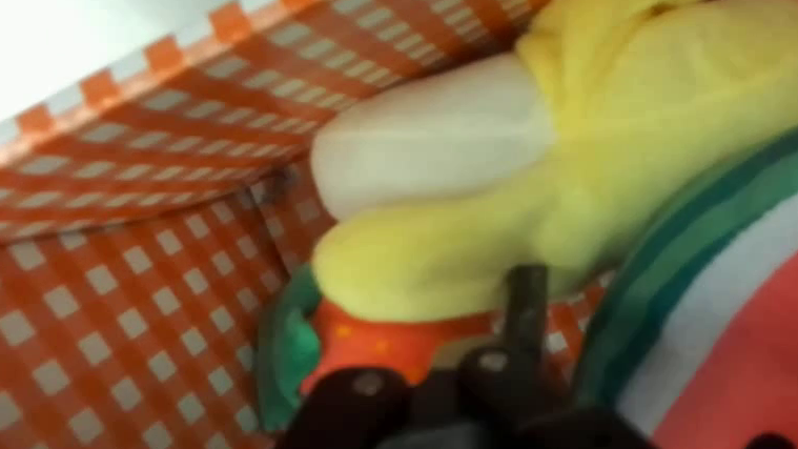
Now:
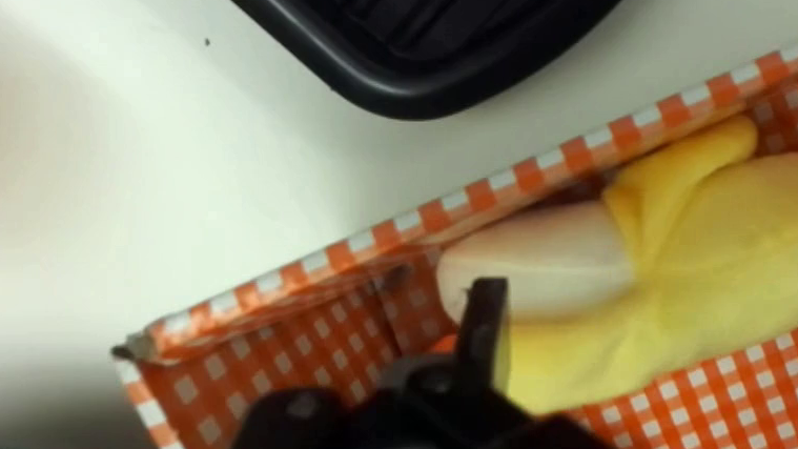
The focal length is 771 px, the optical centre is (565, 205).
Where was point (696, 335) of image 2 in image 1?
[641, 211]
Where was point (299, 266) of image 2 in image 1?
[43, 109]
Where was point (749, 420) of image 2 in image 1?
hidden
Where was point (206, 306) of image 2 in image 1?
out of view
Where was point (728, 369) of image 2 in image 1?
hidden
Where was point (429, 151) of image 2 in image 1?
hidden
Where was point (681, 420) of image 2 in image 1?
hidden
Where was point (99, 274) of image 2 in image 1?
out of view
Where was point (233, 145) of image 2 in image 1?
[66, 33]
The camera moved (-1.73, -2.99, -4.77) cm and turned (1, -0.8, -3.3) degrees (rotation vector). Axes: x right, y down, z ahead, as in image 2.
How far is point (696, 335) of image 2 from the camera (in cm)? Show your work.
In image 1: (641, 211)
Lens distortion: small
With the camera's turn undone = (641, 211) rotated by (-1, 0.8, 3.3) degrees = (651, 229)
Disparity in y = 229 - 335 = -106 px
Pixels from centre = 229 - 205 = 24 px
Depth = (focal length · move down - pixels from centre · move ahead) / disparity = (771 · (-2.99) - 24 · (-4.77)) / (-106) = (-2305.29 - (-114.48)) / (-106) = -2190.81 / (-106) = 20.7 cm
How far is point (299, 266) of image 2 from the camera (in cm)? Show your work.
In image 1: (43, 109)
Lens distortion: small
With the camera's turn undone = (43, 109) rotated by (-1, 0.8, 3.3) degrees = (66, 94)
Disparity in x = 66 - 299 = -233 px
Pixels from centre = 66 - 565 = -499 px
Depth = (focal length · move right - pixels from centre · move ahead) / disparity = (771 · (-1.73) - (-499) · (-4.77)) / (-233) = (-1333.83 - 2380.23) / (-233) = -3714.06 / (-233) = 15.9 cm
